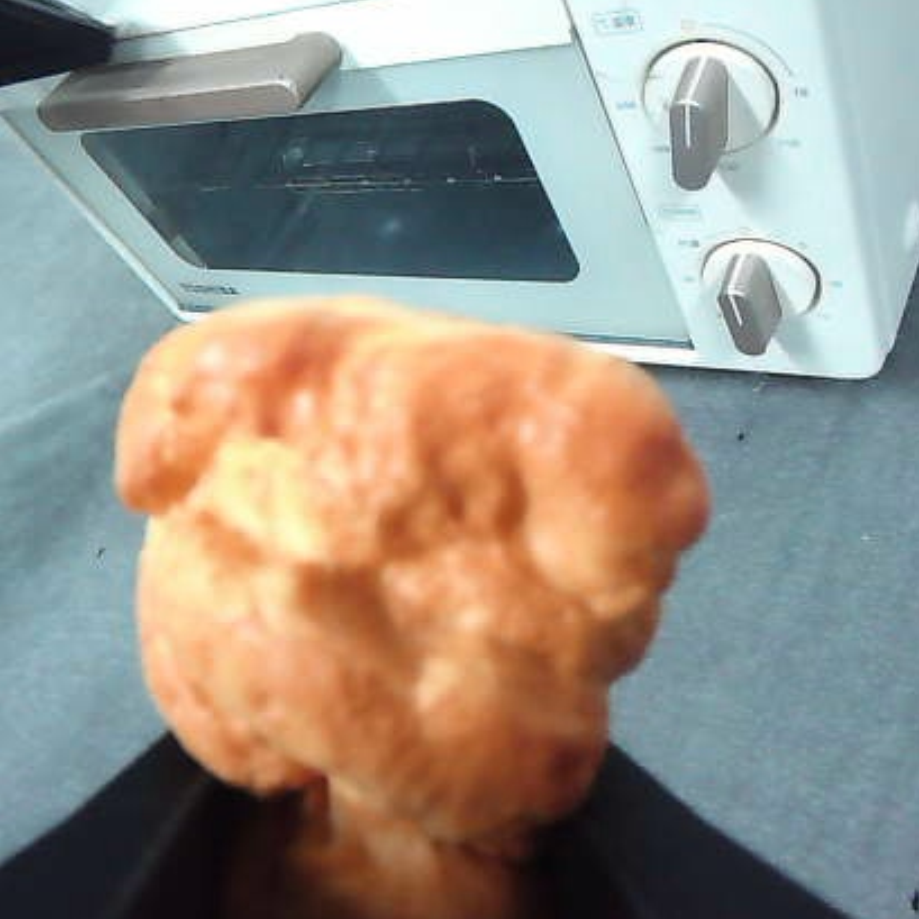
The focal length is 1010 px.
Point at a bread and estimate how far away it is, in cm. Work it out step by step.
Location: (403, 560)
Edge pixels: (116, 442), (627, 670)
Span in pixels = √((627 − 116)² + (670 − 442)²) = 560 px
True span ≈ 4.7 cm
Distance = focal length × true span / span in pixels = 1010 × 4.7 / 560 = 8.5 cm
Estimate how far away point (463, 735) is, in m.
0.07
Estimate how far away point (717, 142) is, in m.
0.28
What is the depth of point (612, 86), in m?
0.29
